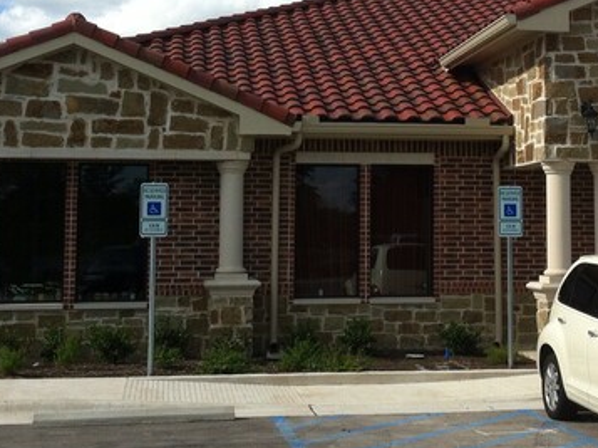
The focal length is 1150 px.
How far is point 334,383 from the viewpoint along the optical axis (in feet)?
45.9

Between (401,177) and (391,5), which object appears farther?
(391,5)

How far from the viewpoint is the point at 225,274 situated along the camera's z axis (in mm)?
15198

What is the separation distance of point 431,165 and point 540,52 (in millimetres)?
2542

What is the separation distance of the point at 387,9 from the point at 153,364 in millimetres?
9771

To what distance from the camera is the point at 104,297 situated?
1588cm

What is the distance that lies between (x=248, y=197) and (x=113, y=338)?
104 inches

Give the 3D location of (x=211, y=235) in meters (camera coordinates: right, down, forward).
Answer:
(-1.17, 0.15, 15.79)

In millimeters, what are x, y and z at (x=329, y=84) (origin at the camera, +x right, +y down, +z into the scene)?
(438, -2046, 16916)

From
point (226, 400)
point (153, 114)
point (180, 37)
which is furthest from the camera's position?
point (180, 37)

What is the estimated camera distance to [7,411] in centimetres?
1242

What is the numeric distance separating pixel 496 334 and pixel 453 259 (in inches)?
48.3

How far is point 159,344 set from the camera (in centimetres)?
1533

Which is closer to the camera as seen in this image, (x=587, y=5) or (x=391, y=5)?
(x=587, y=5)

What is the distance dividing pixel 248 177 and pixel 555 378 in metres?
6.17

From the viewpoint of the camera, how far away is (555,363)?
37.2 ft

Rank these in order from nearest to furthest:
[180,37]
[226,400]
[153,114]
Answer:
[226,400], [153,114], [180,37]

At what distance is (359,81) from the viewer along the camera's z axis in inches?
678

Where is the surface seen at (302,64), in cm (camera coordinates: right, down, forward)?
(5, -250, 1805)

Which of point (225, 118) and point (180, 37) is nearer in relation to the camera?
point (225, 118)

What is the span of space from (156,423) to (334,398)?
6.96 ft

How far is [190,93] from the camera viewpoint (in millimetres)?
15032

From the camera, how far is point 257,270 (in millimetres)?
16187
